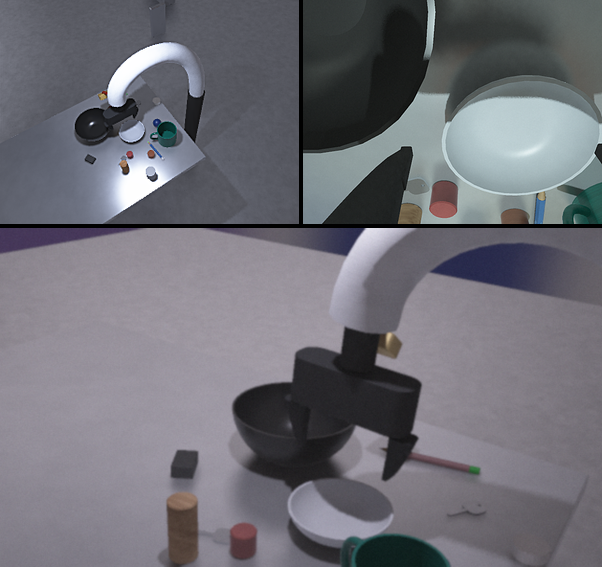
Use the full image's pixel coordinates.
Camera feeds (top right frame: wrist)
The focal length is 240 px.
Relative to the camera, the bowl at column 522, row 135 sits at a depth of 22.4 cm.
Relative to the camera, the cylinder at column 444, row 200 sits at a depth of 25.1 cm.
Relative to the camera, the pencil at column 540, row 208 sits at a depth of 27.6 cm.
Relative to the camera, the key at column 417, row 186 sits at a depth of 27.6 cm.
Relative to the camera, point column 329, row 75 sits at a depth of 18.2 cm.
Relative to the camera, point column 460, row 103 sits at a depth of 17.2 cm.
